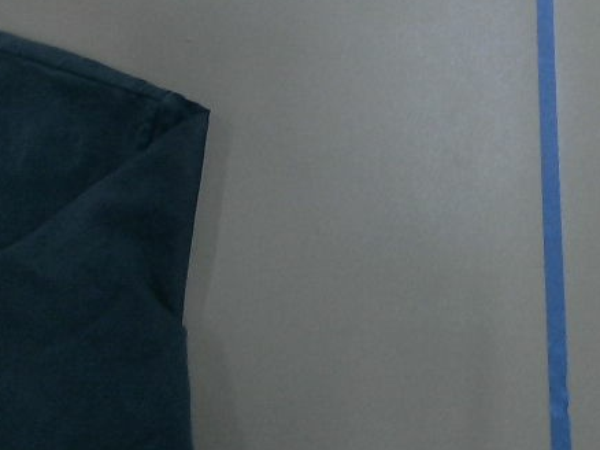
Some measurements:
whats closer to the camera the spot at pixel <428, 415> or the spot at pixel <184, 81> spot at pixel <428, 415>
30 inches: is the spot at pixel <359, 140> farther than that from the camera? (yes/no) no
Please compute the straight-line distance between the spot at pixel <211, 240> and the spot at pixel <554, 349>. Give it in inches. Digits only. 7.5
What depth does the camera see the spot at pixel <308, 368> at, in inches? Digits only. 12.9
